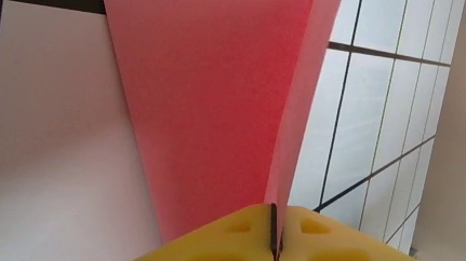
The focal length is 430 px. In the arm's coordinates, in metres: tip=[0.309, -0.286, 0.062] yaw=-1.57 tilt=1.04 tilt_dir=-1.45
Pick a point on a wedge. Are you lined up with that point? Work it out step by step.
Wedge: pixel (197, 91)
Spot straight below the gripper: (116, 161)
Error right in the image: about 0.023 m
Error up in the image: about 0.016 m
Image right, in the arm's axes = (cos(yaw), sin(yaw)) = (cos(-1.57), sin(-1.57)) = (0.001, -1.000)
Image up, in the arm's axes = (-sin(yaw), cos(yaw)) = (1.000, 0.001)
Move = error right * image right + error up * image up = 0.023 * (0.001, -1.000) + 0.016 * (1.000, 0.001) = (0.016, -0.023) m
Target = tip + move = (0.309, -0.286) + (0.016, -0.023) = (0.325, -0.309) m
Distance to move = sqrt(0.016^2 + (-0.023)^2) = 0.028 m
Lined up (within 0.02 m)? 0.028 >= 0.02, so no
